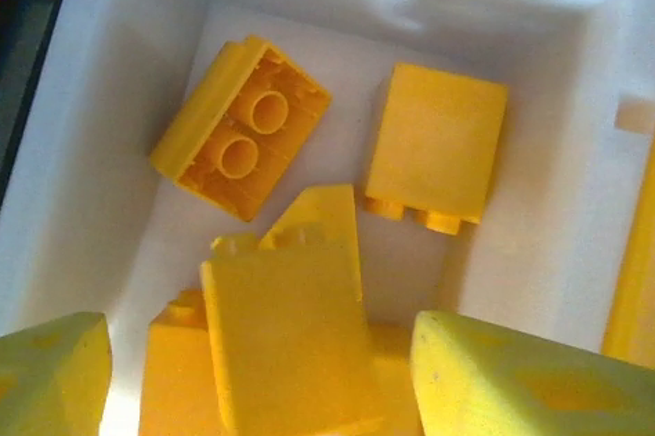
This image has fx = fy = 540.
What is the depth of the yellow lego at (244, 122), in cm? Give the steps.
Physical size ~ 4.7 cm
Endpoints: (196, 194), (288, 58)
Size in pixels = sqrt((288 - 196)**2 + (194 - 58)**2) = 164 px
Depth = focal length * physical size / size in pixels = 540 * 4.7 / 164 = 15.5 cm
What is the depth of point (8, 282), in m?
0.11
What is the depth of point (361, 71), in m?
0.18
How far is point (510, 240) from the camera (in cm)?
12.8
